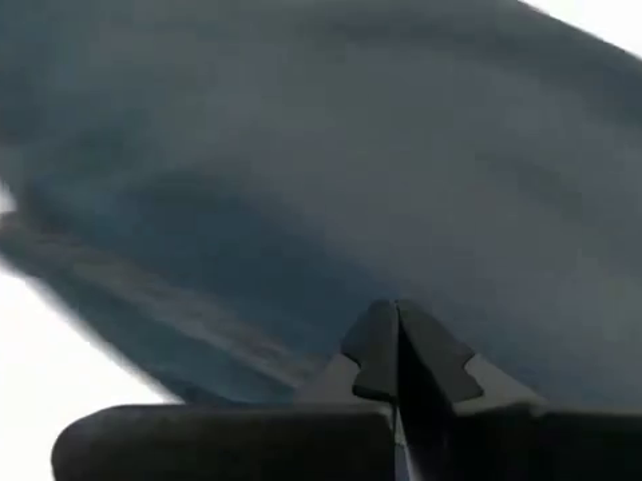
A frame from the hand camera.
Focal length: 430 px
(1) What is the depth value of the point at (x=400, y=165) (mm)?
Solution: 207 millimeters
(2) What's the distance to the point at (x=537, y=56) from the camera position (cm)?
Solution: 21.5 centimeters
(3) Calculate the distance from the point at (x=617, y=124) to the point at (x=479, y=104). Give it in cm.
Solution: 6.7 centimeters
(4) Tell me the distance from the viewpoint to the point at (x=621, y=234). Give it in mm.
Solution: 187 millimeters
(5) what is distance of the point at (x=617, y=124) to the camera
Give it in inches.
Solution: 7.9 inches
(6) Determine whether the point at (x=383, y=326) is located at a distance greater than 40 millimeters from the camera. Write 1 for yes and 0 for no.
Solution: 1
